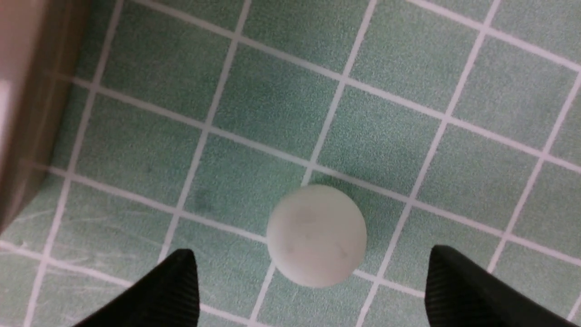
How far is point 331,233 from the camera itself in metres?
0.17

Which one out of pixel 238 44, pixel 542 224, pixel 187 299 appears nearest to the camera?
pixel 187 299

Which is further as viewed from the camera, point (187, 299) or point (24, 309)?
point (24, 309)

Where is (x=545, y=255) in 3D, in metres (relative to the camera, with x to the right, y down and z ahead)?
(0.122, 0.042, 0.204)

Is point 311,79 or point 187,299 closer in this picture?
point 187,299

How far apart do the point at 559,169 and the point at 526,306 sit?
143 mm

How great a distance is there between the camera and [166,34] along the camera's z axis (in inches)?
7.02

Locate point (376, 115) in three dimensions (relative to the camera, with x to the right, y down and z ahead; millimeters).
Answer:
(36, -25, 189)

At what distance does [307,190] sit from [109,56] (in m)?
0.10

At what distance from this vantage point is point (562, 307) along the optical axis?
0.688 feet

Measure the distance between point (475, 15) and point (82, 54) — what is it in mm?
173

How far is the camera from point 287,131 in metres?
0.19

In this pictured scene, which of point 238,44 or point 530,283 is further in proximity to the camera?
point 530,283

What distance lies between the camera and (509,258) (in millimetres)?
204

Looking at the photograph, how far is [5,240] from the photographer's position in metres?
0.19

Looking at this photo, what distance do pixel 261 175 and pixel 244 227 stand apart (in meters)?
0.03

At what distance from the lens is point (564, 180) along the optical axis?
19.9cm

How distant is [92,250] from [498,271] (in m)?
0.20

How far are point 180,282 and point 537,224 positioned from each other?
176 mm

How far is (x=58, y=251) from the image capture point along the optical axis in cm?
19.1

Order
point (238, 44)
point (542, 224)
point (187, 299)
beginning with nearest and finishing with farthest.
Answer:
point (187, 299)
point (238, 44)
point (542, 224)

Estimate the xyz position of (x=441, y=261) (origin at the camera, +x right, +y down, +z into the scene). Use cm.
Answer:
(3.6, 2.3, 10.6)

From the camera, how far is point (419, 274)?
0.20 m
